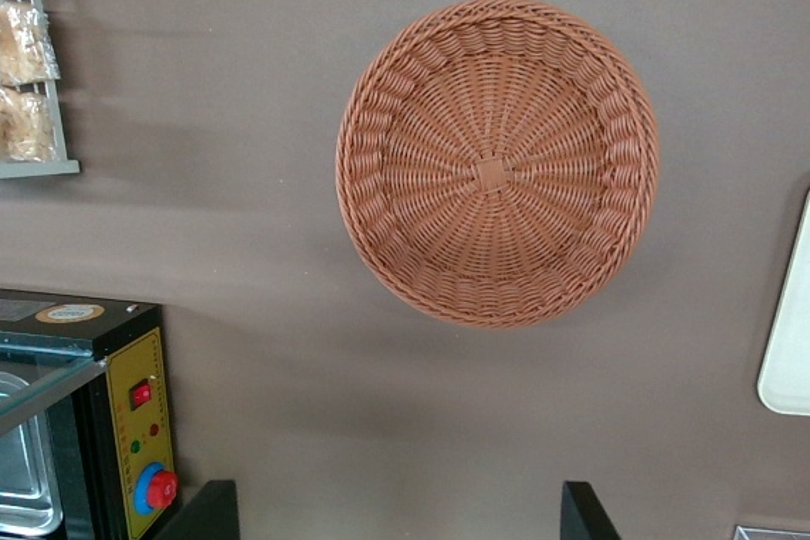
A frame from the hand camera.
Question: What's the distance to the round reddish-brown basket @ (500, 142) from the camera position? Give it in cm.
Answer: 53.0 centimetres

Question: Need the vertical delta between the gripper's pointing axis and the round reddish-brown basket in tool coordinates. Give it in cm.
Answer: up 15.4 centimetres

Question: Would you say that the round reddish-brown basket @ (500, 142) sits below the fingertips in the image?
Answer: no

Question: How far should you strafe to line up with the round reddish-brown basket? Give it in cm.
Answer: right 6.7 centimetres

